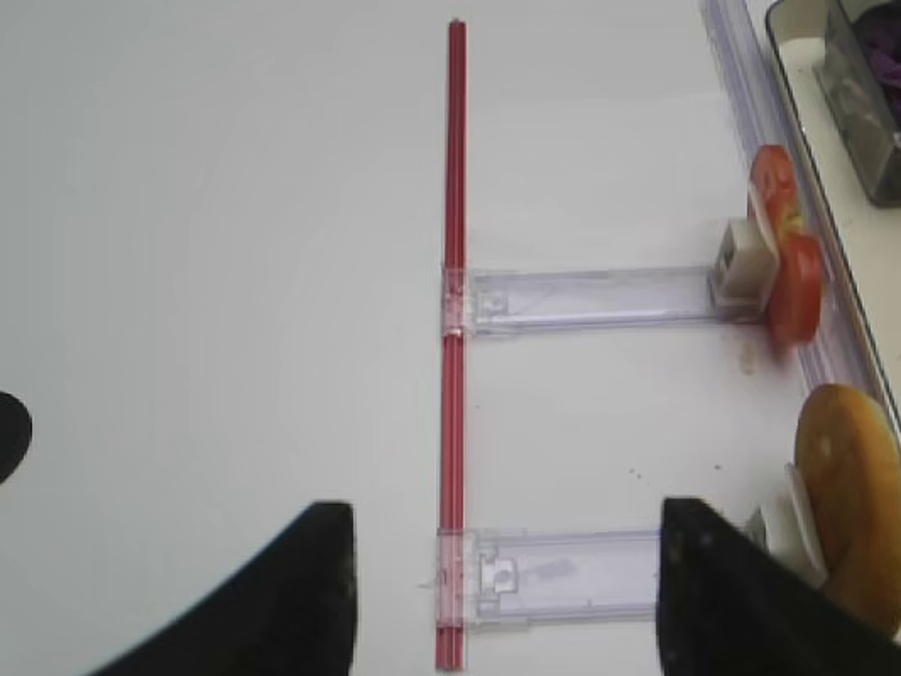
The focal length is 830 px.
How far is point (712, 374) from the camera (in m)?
0.38
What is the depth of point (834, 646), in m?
0.08
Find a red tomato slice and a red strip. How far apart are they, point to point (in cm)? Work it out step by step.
Red tomato slice: at (798, 286), depth ~ 34.2 cm
Red strip: at (453, 379), depth ~ 38.7 cm
Offset in the image plane ~ 15.0 cm
Depth offset = 38.7 - 34.2 = 4.5 cm
Straight-line distance = sqrt(offset in the image plane**2 + depth offset**2) = sqrt(15.0**2 + 4.5**2) = 15.7 cm
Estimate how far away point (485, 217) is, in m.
0.44
